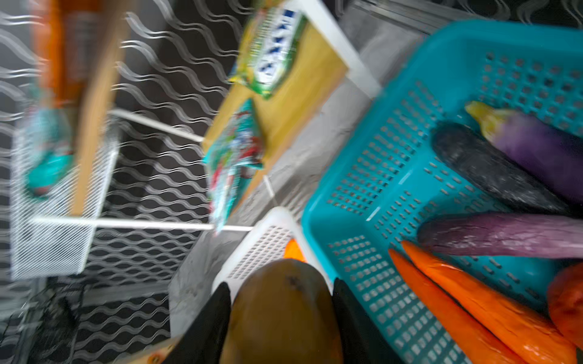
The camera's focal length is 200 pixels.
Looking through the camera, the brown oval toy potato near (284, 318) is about 73 millimeters away.
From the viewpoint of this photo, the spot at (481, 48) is 178 millimeters away.
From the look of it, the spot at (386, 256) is 280 millimeters from the camera.
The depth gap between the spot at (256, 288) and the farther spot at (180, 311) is 672 millimeters.
